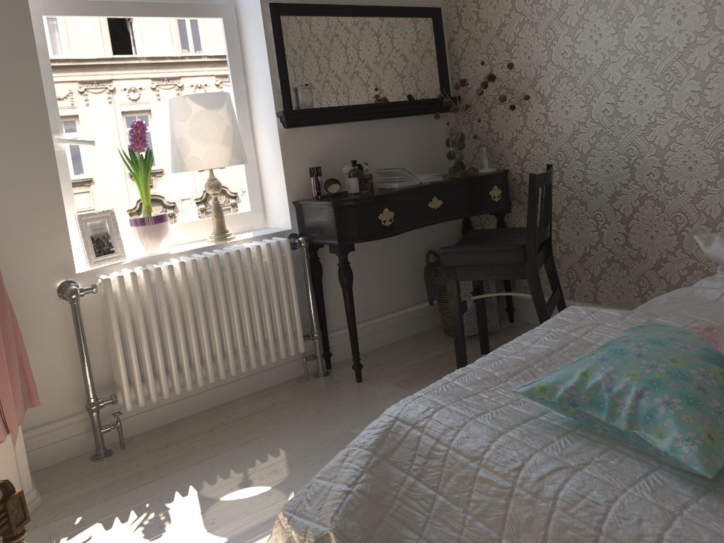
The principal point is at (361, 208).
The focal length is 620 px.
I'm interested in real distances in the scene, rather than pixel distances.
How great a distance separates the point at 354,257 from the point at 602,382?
2141 millimetres

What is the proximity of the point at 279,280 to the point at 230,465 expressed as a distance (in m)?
0.81

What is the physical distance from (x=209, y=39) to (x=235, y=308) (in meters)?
1.28

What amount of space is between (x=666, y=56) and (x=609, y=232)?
0.80 m

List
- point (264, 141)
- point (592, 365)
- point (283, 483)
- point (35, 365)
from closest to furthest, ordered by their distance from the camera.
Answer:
point (592, 365)
point (283, 483)
point (35, 365)
point (264, 141)

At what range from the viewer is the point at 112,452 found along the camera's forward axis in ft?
7.79

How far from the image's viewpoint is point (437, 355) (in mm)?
2999

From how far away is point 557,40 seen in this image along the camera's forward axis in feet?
9.52

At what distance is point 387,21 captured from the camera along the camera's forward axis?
3.24 metres

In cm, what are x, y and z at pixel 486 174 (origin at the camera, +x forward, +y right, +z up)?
(308, 62, 17)

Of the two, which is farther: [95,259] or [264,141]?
[264,141]

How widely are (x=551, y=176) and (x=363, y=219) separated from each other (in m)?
0.80

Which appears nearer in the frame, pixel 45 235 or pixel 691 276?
pixel 45 235

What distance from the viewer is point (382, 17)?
10.5 ft

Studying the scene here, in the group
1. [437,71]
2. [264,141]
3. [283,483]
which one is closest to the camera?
[283,483]

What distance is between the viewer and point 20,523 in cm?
129

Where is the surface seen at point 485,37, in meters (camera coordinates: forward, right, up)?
(3.25, 0.64, 0.89)

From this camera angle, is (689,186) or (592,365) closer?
(592,365)

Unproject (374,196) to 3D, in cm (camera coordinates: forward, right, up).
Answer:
(267, 5, 5)

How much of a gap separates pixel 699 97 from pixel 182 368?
2294 millimetres

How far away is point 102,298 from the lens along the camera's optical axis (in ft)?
7.80

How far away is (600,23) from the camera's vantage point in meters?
2.71

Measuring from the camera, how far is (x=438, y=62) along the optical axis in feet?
11.3
